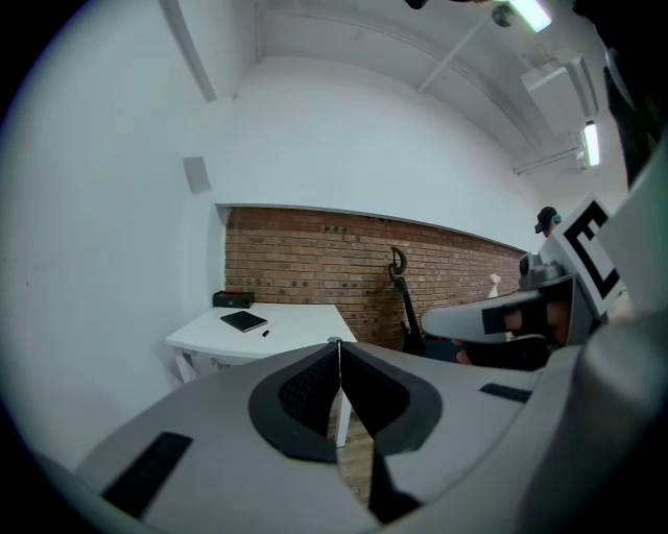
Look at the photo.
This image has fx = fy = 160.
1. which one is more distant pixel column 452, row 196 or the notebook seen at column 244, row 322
pixel column 452, row 196
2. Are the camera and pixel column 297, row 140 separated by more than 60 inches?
no
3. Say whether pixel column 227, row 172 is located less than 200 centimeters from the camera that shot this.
yes
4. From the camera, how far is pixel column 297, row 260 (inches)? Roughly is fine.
43 inches
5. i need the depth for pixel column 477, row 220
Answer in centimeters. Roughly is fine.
126 centimeters
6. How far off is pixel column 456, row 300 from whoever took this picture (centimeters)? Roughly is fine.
140 centimeters
